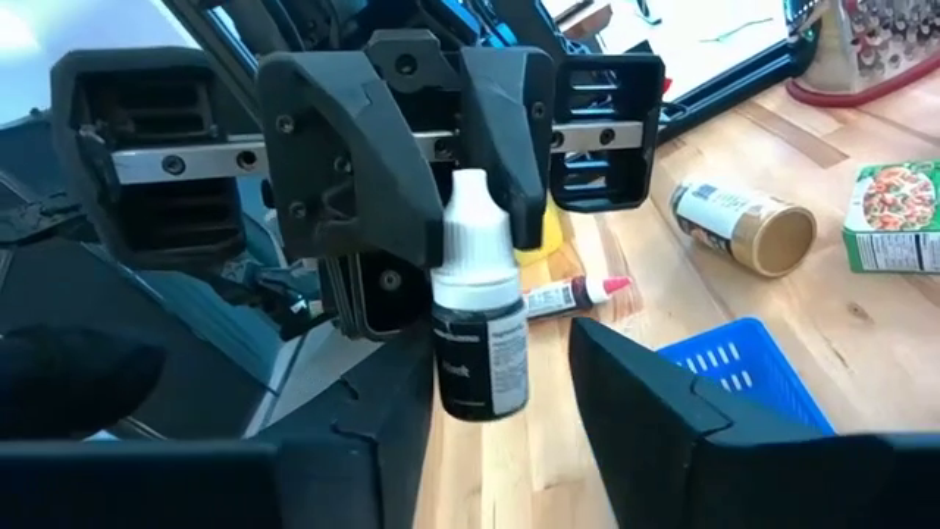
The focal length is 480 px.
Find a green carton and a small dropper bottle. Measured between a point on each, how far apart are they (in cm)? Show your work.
Green carton: at (892, 222), depth ≈ 31.4 cm
Small dropper bottle: at (478, 310), depth ≈ 8.6 cm
Difference across the image ≈ 28.4 cm
Depth difference = 31.4 - 8.6 = 22.8 cm
Total distance = √(difference across the image² + depth difference²) = √(28.4² + 22.8²) = 36.4 cm
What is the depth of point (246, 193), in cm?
17.1
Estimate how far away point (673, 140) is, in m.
0.637
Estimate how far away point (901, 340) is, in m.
0.297
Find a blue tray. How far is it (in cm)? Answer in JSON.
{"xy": [732, 353], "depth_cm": 31.3}
